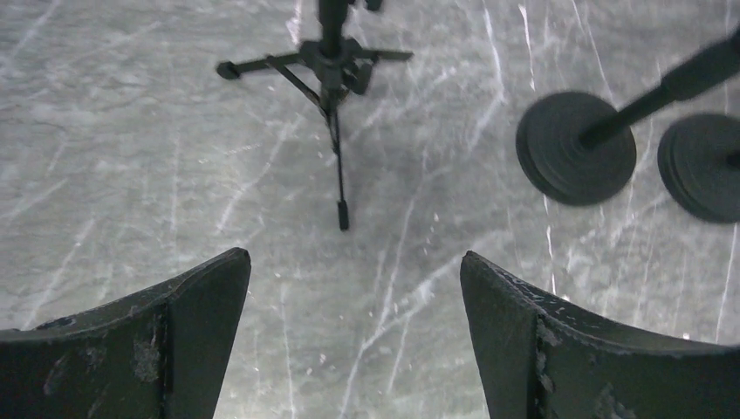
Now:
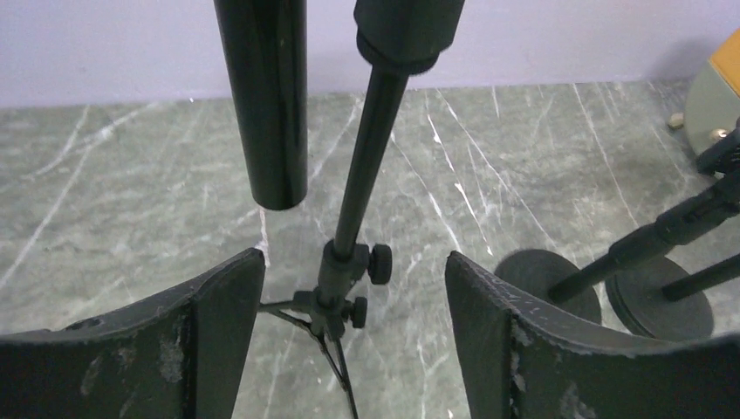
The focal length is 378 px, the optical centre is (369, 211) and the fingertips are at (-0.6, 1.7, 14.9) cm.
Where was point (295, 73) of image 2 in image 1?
out of view
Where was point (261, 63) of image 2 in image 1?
out of view
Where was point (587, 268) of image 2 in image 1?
[632, 104]
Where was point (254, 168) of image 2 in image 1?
out of view
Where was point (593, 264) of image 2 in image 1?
[640, 99]
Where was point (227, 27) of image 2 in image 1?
out of view
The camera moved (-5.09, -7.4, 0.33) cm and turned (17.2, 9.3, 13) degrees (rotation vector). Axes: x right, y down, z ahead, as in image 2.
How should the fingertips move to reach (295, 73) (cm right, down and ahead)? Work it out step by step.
Same point in image 1: out of view, so can't triangulate
Estimated depth ≈ 16.7 cm
Right of the camera = (x - centre x) × depth / focal length = (295 - 369) × 16.7 / 378 = -3.3 cm
Down from the camera = (y - centre y) × depth / focal length = (73 - 211) × 16.7 / 378 = -6.1 cm
Offset = (right, down, depth) - fingertips = (-3.3, -6.1, 16.7) - (-0.6, 1.7, 14.9) = (-2.7, -7.8, 1.8) cm
Would closing now pinch that exact spot? no
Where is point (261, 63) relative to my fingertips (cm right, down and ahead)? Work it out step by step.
Same point in image 1: out of view, so can't triangulate
Estimated depth ≈ 15.5 cm
Right of the camera = (x - centre x) × depth / focal length = (261 - 369) × 15.5 / 378 = -4.4 cm
Down from the camera = (y - centre y) × depth / focal length = (63 - 211) × 15.5 / 378 = -6.1 cm
Offset = (right, down, depth) - fingertips = (-4.4, -6.1, 15.5) - (-0.6, 1.7, 14.9) = (-3.8, -7.8, 0.6) cm
Would closing now pinch that exact spot? no
